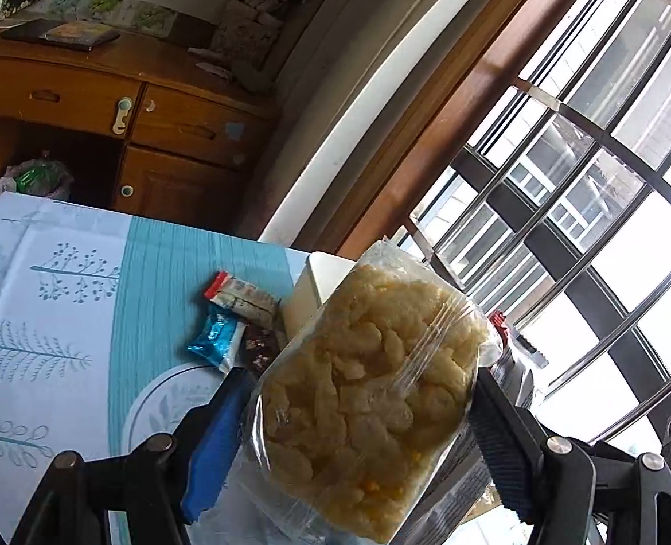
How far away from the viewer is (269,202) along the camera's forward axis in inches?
29.20

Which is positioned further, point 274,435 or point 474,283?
point 474,283

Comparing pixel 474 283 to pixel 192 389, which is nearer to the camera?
pixel 192 389

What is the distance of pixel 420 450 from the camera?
0.089 metres

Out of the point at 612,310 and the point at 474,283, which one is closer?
the point at 612,310

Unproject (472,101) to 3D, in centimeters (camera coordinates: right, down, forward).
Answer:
(26.2, -33.6, 59.8)

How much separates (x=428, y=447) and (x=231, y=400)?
57 mm

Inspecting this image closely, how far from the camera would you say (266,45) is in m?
0.962

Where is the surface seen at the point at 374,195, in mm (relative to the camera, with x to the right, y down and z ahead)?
(78, -158, 714)

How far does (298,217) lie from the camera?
2.574ft

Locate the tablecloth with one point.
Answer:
(42, 307)

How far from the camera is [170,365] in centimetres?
29.8

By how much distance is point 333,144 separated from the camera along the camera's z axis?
0.640 meters

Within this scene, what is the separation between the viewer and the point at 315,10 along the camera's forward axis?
78.6 cm

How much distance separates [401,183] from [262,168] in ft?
1.116

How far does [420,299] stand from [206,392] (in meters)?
0.260

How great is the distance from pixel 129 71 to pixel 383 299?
31.13 inches

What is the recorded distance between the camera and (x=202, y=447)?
0.071m
